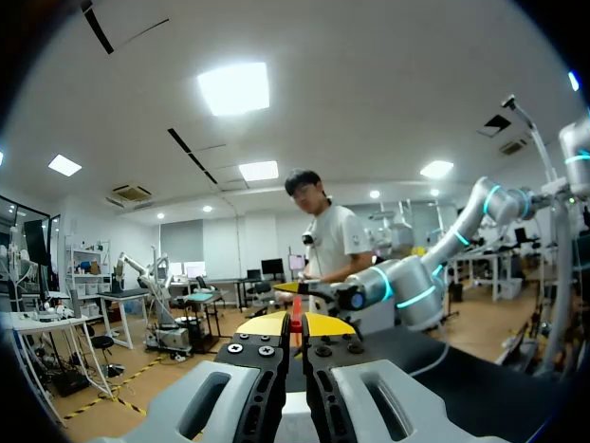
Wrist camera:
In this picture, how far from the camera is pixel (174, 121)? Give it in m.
I'd say 1.7m.
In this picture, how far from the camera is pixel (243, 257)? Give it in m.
I'd say 4.9m.
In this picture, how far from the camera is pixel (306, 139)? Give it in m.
I'd say 2.5m.
